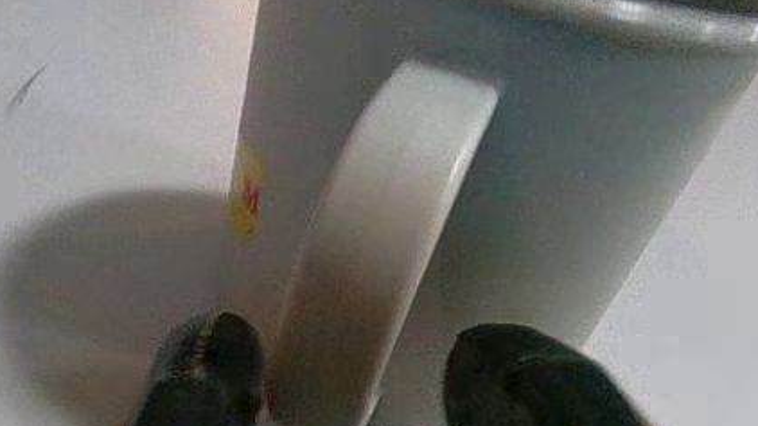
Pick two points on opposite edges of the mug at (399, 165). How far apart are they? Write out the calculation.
Physical span ≈ 7.0 cm
Opposite edges: (237, 147), (674, 198)
Apparent span = √((674 − 237)² + (198 − 147)²) = 440 px
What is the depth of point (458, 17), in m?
0.09
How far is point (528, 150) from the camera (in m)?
0.10
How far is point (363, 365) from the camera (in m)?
0.08
